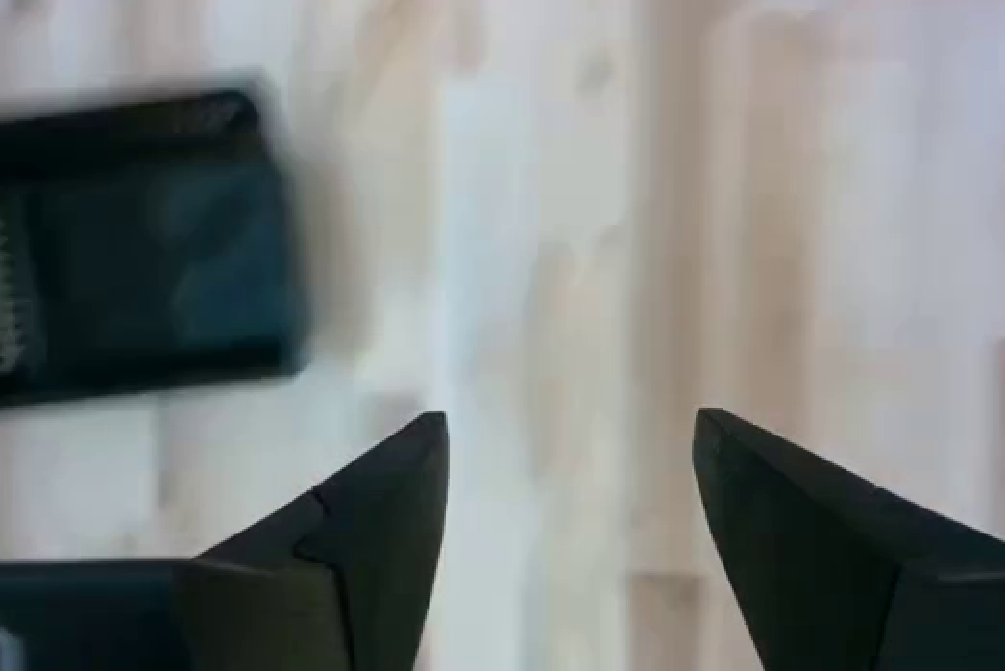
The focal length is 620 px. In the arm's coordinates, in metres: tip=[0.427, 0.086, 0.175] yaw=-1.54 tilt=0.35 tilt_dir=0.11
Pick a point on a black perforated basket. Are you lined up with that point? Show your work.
Black perforated basket: pixel (85, 248)
Where the gripper would land: (548, 372)
Error right in the image ≈ -0.211 m
Error up in the image ≈ 0.057 m
Image right, in the arm's axes = (cos(yaw), sin(yaw)) = (cos(-1.54), sin(-1.54)) = (0.031, -1.000)
Image up, in the arm's axes = (-sin(yaw), cos(yaw)) = (1.000, 0.031)
Move = error right × image right + error up × image up = -0.211 × (0.031, -1.000) + 0.057 × (1.000, 0.031) = (0.050, 0.213) m
New position = tip + move = (0.427, 0.086) + (0.050, 0.213) = (0.477, 0.299) m
Length of the move = √(0.050² + 0.213²) = 0.219 m
Lined up (within 0.02 m)? 0.219 ≥ 0.02, so no
